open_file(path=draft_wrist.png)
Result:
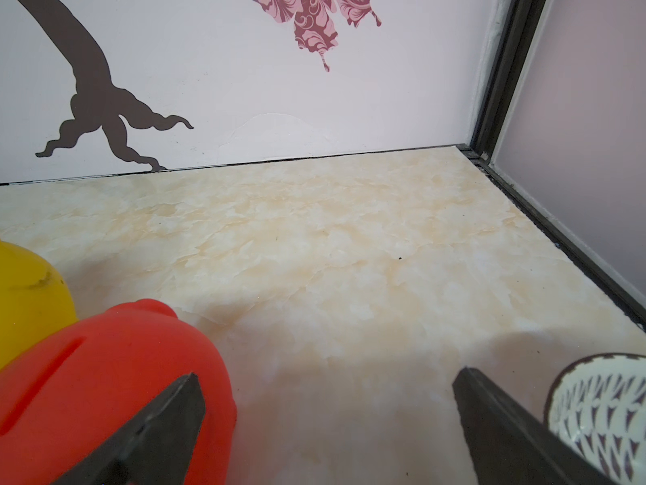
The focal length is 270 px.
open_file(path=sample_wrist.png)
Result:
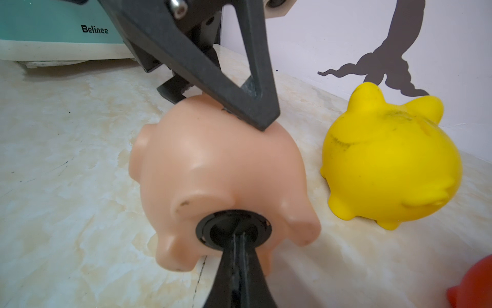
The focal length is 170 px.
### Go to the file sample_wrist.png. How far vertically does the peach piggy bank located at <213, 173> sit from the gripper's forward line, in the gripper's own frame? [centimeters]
4.3 centimetres up

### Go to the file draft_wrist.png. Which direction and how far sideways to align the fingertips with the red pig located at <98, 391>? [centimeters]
8.1 centimetres to the left

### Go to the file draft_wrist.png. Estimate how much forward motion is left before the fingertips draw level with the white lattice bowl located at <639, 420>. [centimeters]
1.3 centimetres

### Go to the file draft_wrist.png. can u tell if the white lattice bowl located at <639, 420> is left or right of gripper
right

